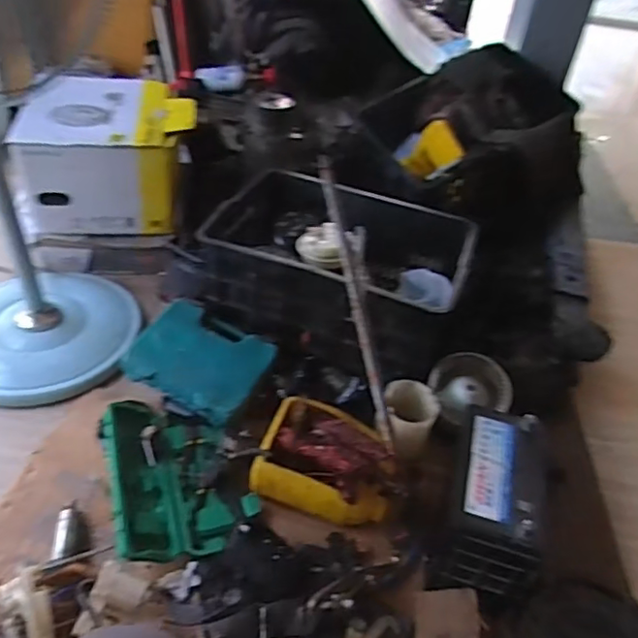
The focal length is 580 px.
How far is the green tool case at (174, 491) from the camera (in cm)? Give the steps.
Endpoints: (142, 402), (142, 561)
Actual span ≈ 26.4 cm
Apparent span = 561 − 402 = 159 px
Depth = focal length × actual span / apparent span = 580 × 26.4 / 159 = 96.3 cm
